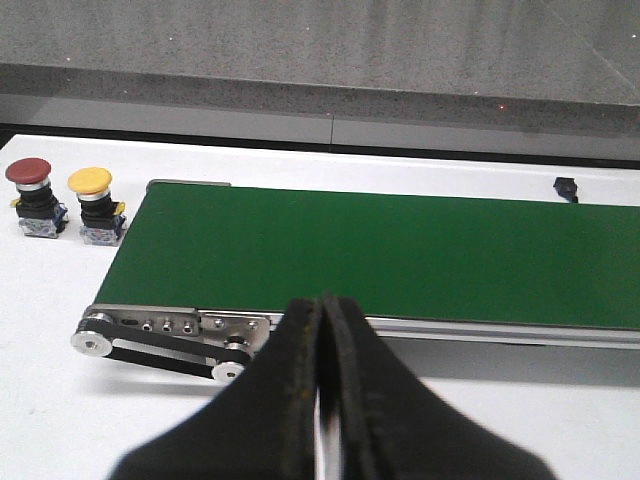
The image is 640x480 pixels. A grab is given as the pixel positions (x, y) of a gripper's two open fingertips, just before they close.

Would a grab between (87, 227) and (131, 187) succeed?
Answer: Yes

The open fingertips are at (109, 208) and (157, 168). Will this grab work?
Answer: No

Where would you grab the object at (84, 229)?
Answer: [[63, 211], [128, 195]]

